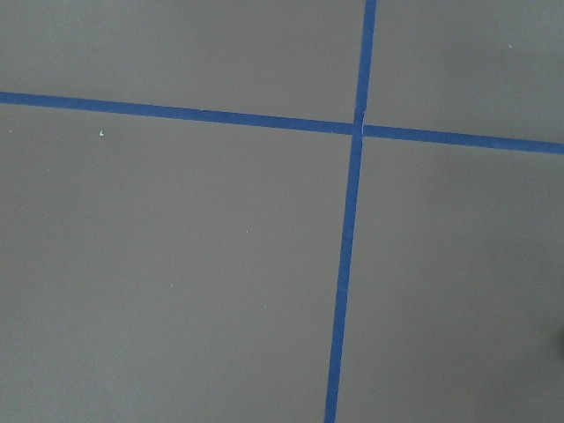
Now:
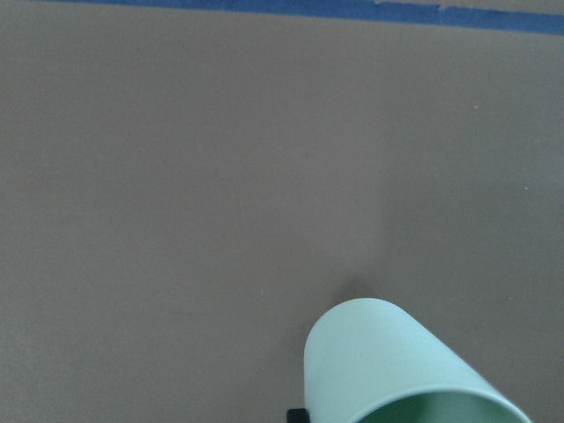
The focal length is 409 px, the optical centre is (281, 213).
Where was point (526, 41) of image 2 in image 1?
out of view
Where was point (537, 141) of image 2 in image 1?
out of view
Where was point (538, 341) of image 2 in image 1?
out of view
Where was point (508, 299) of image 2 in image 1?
out of view
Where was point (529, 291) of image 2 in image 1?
out of view
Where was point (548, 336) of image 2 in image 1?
out of view
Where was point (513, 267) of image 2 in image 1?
out of view
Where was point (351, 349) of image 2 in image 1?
out of view
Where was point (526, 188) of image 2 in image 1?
out of view
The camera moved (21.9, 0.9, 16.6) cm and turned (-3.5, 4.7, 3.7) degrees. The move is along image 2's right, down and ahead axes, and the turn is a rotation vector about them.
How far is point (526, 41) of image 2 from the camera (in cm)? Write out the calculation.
Match in image 1: out of view, so can't triangulate
Estimated depth: about 20.8 cm
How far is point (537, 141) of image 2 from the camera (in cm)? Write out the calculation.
Match in image 1: out of view, so can't triangulate
Estimated depth: about 21.3 cm
